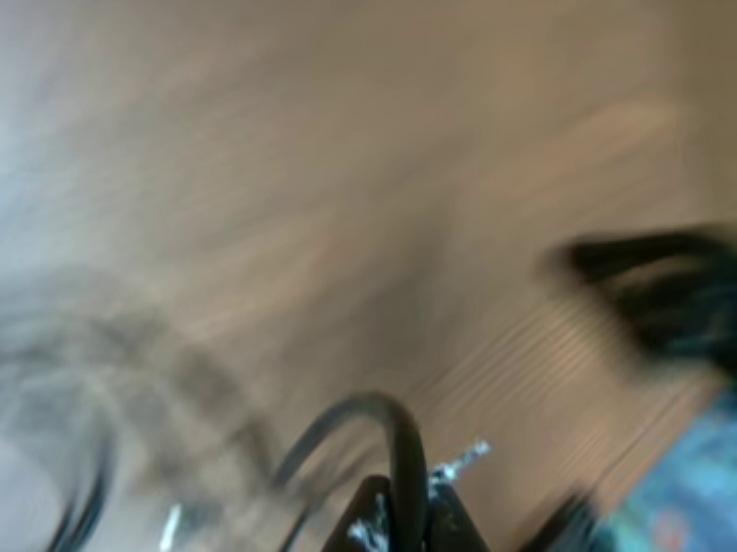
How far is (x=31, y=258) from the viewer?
0.378 meters

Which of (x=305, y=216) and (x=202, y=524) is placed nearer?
(x=202, y=524)

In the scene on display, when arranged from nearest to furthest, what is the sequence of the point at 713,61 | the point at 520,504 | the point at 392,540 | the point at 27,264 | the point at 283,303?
the point at 392,540 < the point at 27,264 < the point at 283,303 < the point at 520,504 < the point at 713,61

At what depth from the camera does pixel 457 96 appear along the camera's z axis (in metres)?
0.583

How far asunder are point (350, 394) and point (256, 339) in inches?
3.59

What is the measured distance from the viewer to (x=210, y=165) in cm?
44.3

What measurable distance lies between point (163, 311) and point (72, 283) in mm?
56

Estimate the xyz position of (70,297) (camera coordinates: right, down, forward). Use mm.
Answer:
(-170, 12, 389)

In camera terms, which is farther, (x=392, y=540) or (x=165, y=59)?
(x=165, y=59)

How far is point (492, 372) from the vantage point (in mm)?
606

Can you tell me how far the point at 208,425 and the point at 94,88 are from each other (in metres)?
0.219

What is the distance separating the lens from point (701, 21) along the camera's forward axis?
0.814 m

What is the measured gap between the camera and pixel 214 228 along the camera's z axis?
1.453 feet

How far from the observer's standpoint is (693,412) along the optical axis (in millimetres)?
847

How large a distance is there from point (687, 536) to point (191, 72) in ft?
3.574

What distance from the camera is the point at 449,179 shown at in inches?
22.63

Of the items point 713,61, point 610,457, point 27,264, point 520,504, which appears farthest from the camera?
point 713,61

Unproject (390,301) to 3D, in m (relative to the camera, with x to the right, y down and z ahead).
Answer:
(0.019, 0.021, 0.533)

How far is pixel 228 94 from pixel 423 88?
0.180 m

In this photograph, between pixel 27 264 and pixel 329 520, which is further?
pixel 329 520

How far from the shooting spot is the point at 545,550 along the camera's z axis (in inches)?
24.29

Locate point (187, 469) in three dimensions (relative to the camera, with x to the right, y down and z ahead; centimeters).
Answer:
(-11.5, 12.4, 43.0)

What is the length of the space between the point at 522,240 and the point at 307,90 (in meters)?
0.264
